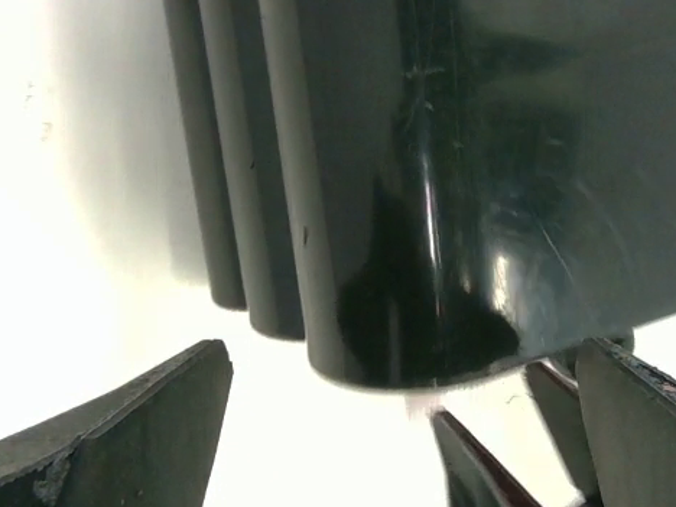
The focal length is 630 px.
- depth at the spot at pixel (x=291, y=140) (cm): 15
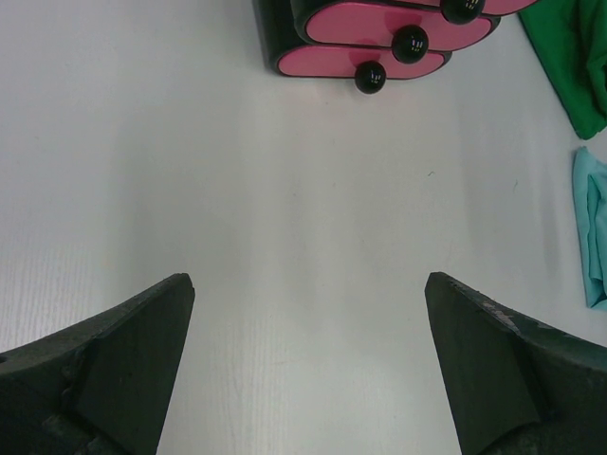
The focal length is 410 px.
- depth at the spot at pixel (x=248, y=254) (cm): 35
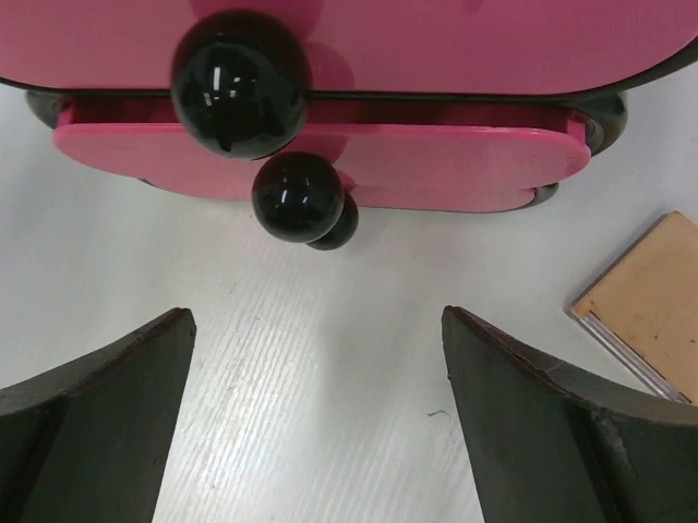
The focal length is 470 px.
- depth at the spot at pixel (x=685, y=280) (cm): 22
